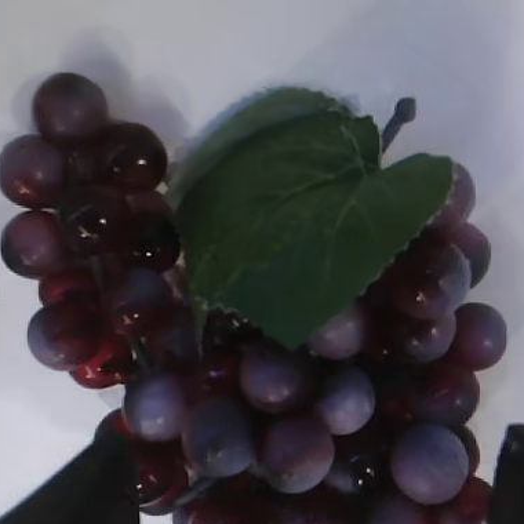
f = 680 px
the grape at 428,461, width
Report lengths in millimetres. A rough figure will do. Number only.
18
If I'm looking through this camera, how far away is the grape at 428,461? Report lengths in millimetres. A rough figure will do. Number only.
160
